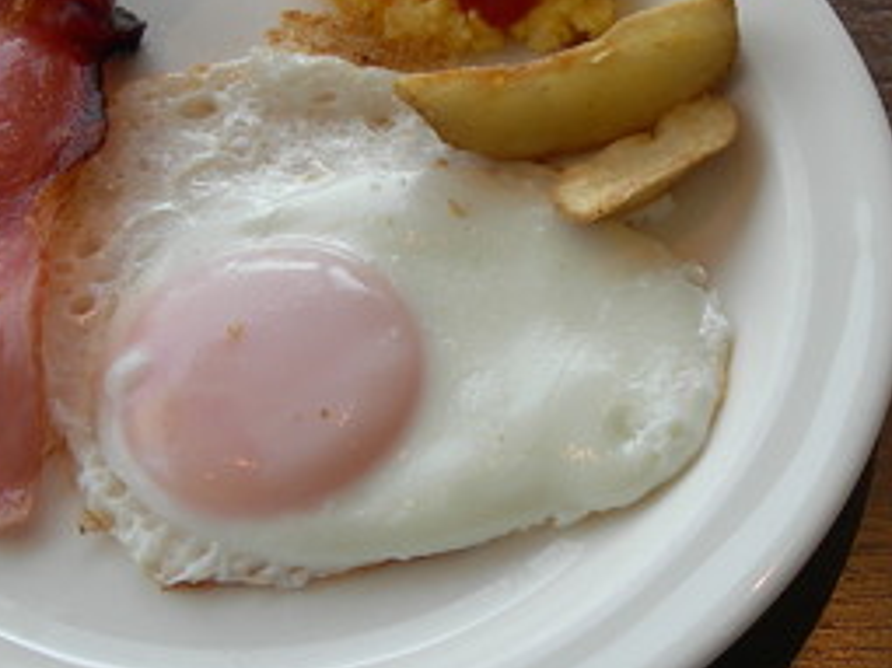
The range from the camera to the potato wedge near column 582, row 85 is 369 millimetres.
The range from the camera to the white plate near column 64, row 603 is 337 millimetres.
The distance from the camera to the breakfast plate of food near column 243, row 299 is 361 millimetres.
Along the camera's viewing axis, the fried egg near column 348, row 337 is 359 millimetres out.
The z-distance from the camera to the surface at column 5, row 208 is 365 millimetres.
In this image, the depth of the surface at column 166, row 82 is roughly 384 millimetres.
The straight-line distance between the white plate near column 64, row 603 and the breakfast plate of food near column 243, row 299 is 60 millimetres.
